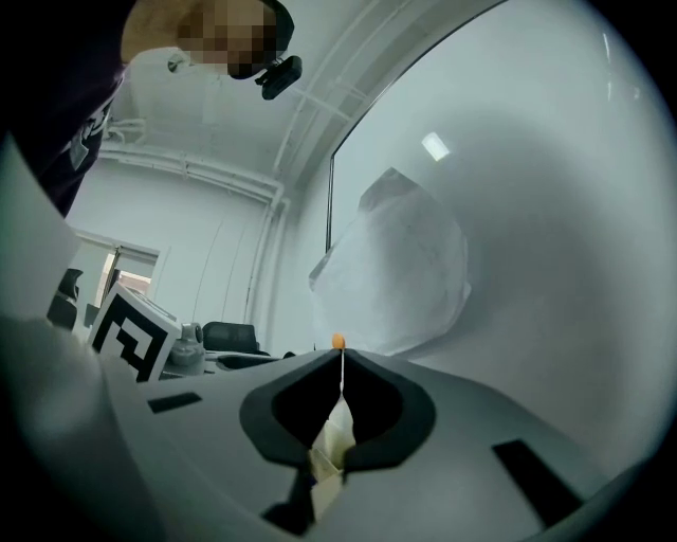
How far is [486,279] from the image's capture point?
0.094 metres

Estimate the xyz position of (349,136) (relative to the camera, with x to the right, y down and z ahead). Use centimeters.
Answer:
(2.7, -43.1, 41.9)

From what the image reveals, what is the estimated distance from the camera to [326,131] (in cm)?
178.0

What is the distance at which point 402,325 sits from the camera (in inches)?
5.85

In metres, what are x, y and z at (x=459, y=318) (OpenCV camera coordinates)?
(0.093, 0.037, 0.106)

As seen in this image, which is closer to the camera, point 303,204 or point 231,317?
point 231,317

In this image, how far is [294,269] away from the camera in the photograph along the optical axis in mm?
1775

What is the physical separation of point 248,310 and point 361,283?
1775 millimetres

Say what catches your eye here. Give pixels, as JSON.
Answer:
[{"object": "box", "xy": [331, 445]}]

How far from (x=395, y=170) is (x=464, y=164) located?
7.8cm

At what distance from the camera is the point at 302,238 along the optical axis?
6.017 ft

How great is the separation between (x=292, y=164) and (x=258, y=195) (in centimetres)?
70.1

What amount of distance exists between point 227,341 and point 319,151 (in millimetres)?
2589

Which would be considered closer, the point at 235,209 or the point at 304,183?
the point at 235,209

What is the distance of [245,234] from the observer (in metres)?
1.859

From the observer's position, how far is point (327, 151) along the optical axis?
200.3 cm

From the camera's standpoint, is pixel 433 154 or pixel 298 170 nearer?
pixel 433 154

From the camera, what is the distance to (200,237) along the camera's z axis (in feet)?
5.053
